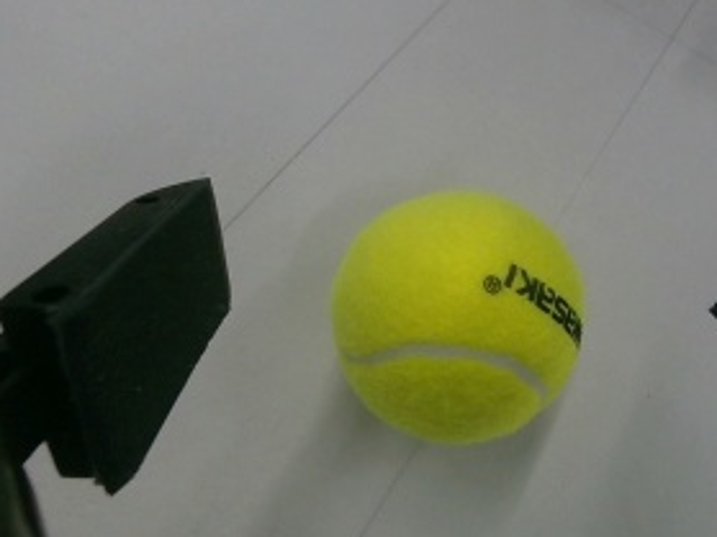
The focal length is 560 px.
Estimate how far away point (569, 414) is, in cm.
17.9
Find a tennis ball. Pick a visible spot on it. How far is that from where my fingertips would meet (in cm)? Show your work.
Where the fingertips would meet: at (464, 230), depth ≈ 10.8 cm
Tennis ball: at (456, 283), depth ≈ 12.1 cm
Ahead = object depth - fingertip depth = 12.1 - 10.8 = 1.3 cm
Right of the fingertips ≈ -0.1 cm
Down from the fingertips ≈ 1.1 cm
Straight-line distance = sqrt(ahead^2 + right^2 + down^2) = sqrt(1.3^2 + (-0.1)^2 + 1.1^2) = 1.7 cm
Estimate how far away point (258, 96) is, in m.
0.208
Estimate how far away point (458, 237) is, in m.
0.126
